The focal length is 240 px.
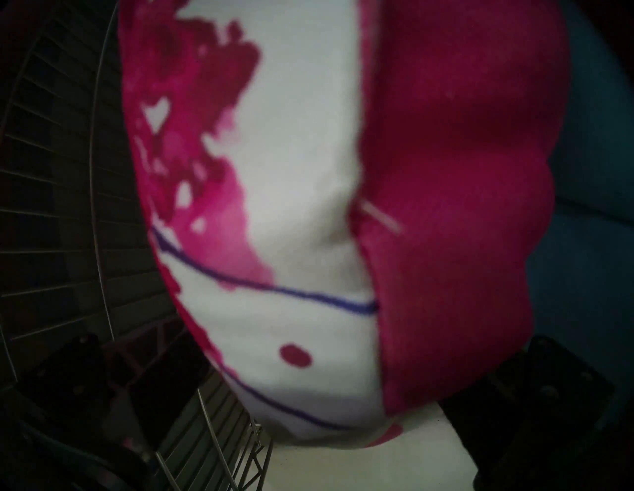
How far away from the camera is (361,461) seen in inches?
15.93

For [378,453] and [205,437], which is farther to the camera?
[378,453]

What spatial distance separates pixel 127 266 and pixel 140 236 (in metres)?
0.030

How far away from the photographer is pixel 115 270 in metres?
0.149

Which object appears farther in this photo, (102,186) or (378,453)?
(378,453)

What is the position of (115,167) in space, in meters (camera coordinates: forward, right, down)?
(0.162, -0.153, -0.059)

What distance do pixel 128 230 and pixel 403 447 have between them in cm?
56.3

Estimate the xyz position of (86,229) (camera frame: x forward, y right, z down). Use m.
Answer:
(0.129, -0.144, -0.009)

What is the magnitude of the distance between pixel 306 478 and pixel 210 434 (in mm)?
358

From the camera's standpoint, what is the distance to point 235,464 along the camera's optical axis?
230 millimetres

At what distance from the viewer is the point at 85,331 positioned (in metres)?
0.114

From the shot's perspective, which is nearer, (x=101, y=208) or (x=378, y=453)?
(x=101, y=208)

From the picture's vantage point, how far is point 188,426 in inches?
7.06

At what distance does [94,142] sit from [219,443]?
0.294 meters

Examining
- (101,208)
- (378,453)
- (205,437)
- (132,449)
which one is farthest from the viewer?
(378,453)

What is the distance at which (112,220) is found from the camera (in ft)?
0.504

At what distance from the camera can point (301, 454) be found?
0.411m

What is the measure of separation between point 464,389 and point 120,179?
239 mm

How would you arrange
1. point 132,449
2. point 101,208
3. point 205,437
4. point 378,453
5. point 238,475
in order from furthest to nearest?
point 378,453, point 238,475, point 205,437, point 101,208, point 132,449

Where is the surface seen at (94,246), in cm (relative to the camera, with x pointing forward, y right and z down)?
(13.4, -14.2, 0.2)

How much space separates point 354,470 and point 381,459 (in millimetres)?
58

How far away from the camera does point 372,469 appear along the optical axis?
40.3 cm

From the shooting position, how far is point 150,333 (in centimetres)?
7.3
